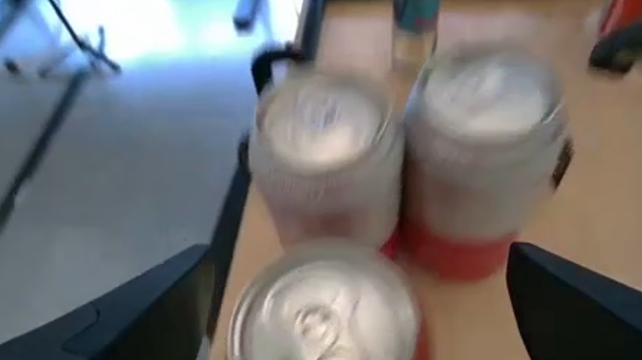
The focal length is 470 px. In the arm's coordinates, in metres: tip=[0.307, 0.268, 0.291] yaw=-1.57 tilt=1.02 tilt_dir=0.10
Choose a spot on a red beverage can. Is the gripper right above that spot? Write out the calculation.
Red beverage can: at (325, 149)
Where the gripper would land: (360, 316)
Error right in the picture ~ -0.008 m
Error up in the picture ~ 0.063 m
Picture right, in the arm's axes = (cos(yaw), sin(yaw)) = (cos(-1.57), sin(-1.57)) = (0.001, -1.000)
Picture up, in the arm's axes = (-sin(yaw), cos(yaw)) = (1.000, 0.001)
Move = error right * picture right + error up * picture up = -0.008 * (0.001, -1.000) + 0.063 * (1.000, 0.001) = (0.063, 0.008) m
Goal = tip + move = (0.307, 0.268) + (0.063, 0.008) = (0.370, 0.276) m
Length of the move = sqrt(0.063**2 + 0.008**2) = 0.064 m
Lined up (within 0.02 m)? 0.064 >= 0.02, so no
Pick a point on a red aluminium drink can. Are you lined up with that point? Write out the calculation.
Red aluminium drink can: at (328, 337)
Where the gripper would land: (360, 316)
Error right in the picture ~ -0.009 m
Error up in the picture ~ -0.006 m
Picture right, in the arm's axes = (cos(yaw), sin(yaw)) = (cos(-1.57), sin(-1.57)) = (0.001, -1.000)
Picture up, in the arm's axes = (-sin(yaw), cos(yaw)) = (1.000, 0.001)
Move = error right * picture right + error up * picture up = -0.009 * (0.001, -1.000) + (-0.006) * (1.000, 0.001) = (-0.006, 0.009) m
Goal = tip + move = (0.307, 0.268) + (-0.006, 0.009) = (0.301, 0.277) m
Length of the move = sqrt((-0.006)**2 + 0.009**2) = 0.011 m
Lined up (within 0.02 m)? 0.011 < 0.02, so yes
